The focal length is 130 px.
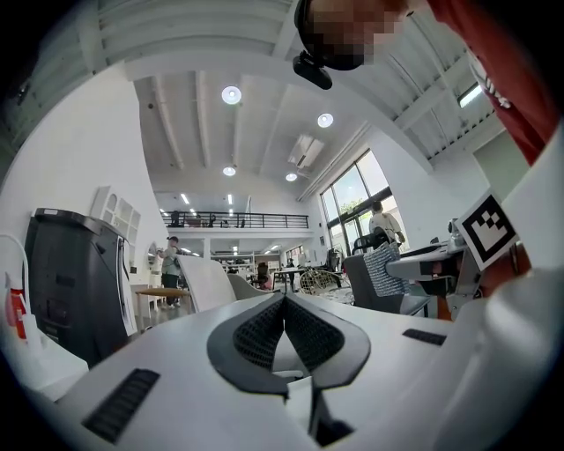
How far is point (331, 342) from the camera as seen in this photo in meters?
0.061

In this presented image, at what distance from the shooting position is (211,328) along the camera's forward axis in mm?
61

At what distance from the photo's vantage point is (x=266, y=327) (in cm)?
8.2

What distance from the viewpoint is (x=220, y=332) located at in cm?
5.9

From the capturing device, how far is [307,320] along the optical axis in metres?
0.079

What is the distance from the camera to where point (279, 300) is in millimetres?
95

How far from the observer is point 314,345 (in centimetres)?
7.2

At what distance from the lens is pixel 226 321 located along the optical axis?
0.068m

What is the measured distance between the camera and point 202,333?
0.057 m
